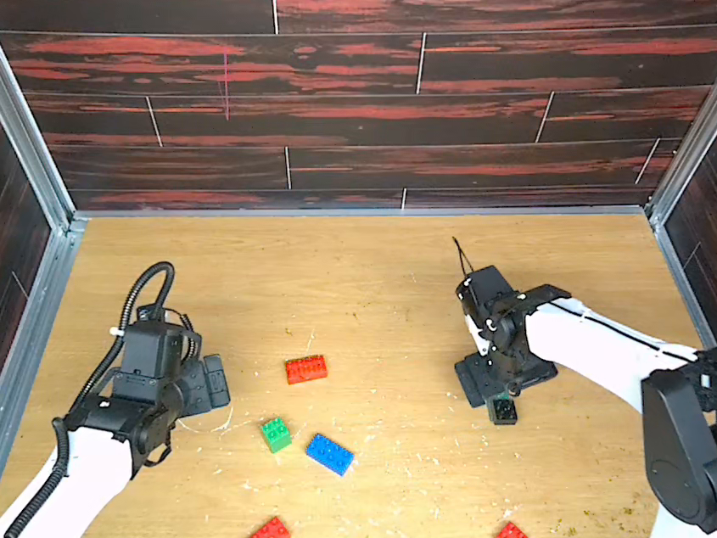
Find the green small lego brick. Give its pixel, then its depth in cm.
(277, 435), 89.8 cm
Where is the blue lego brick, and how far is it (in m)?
(338, 459), 0.894 m
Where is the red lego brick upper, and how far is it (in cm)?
(298, 370), 98.6 cm
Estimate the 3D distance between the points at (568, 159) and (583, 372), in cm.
65.6
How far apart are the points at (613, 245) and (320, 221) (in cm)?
56.1
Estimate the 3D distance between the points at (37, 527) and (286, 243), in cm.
76.1
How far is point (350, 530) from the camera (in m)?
0.853
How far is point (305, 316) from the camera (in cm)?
107.9
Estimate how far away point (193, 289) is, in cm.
111.8
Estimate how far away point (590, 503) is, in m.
0.880
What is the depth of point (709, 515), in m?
0.492
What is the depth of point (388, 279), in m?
1.127
